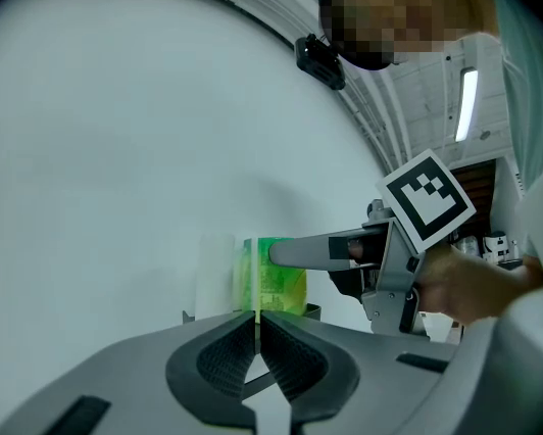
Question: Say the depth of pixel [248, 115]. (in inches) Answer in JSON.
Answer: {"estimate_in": 12.0}

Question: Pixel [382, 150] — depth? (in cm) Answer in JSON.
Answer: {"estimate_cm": 172.3}

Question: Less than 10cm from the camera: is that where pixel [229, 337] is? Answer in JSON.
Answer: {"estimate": true}

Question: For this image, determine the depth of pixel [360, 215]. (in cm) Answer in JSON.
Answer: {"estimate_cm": 67.0}

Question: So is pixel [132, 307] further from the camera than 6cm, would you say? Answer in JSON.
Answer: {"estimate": true}

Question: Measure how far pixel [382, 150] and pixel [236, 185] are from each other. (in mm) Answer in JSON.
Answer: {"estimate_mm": 2266}

